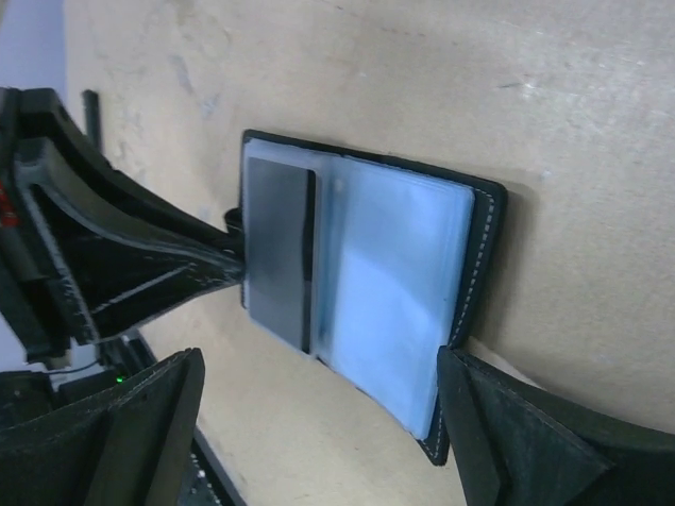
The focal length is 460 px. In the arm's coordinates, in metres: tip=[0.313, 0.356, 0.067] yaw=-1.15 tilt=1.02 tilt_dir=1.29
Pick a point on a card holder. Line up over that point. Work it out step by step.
Card holder: pixel (369, 224)
Spot straight below the gripper: (407, 341)
Offset right in the image ≈ -0.018 m
Offset up in the image ≈ 0.043 m
Image right, in the arm's axes = (cos(yaw), sin(yaw)) = (cos(-1.15), sin(-1.15)) = (0.408, -0.913)
Image up, in the arm's axes = (-sin(yaw), cos(yaw)) = (0.913, 0.408)
Move = offset right × image right + offset up × image up = -0.018 × (0.408, -0.913) + 0.043 × (0.913, 0.408) = (0.032, 0.034) m
New position = tip + move = (0.313, 0.356) + (0.032, 0.034) = (0.345, 0.390) m
Distance to move = √(0.032² + 0.034²) = 0.047 m
Lined up to begin with (within 0.02 m)? 0.047 ≥ 0.02, so no
